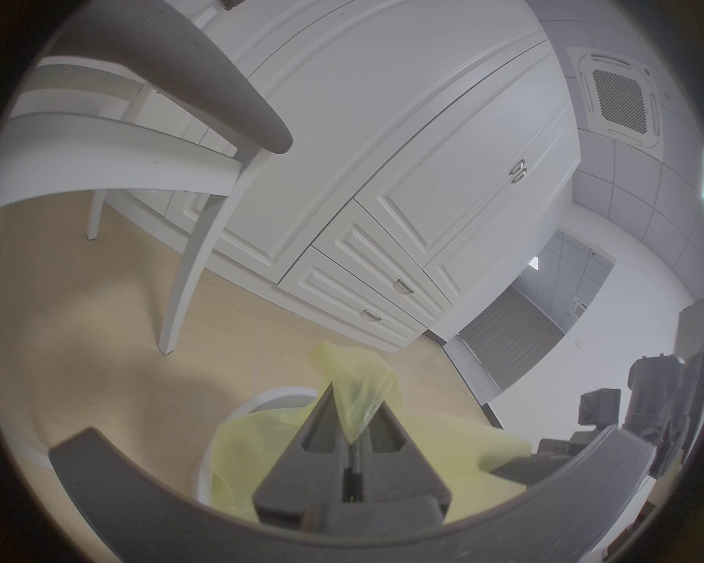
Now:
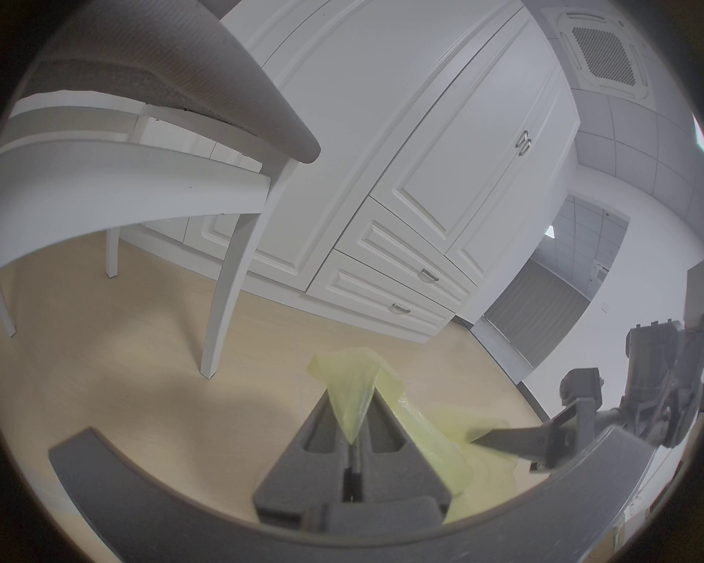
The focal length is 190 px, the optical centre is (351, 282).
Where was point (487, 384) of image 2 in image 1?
[452, 402]
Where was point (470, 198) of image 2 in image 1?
[456, 216]
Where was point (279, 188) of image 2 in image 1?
[250, 174]
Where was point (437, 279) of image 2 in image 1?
[412, 292]
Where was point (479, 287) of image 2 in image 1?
[454, 306]
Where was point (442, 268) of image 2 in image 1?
[418, 281]
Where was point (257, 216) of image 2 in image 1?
[226, 198]
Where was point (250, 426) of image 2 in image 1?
[199, 409]
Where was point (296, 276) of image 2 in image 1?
[269, 267]
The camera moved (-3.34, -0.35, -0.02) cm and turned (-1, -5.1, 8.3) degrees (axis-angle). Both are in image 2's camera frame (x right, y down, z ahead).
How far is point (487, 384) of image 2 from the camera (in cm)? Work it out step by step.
In image 1: (452, 402)
Lens distortion: too large to triangulate
Estimated depth: about 111.2 cm
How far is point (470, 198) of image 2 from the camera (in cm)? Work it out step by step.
In image 1: (456, 216)
Lens distortion: too large to triangulate
Estimated depth: about 58.1 cm
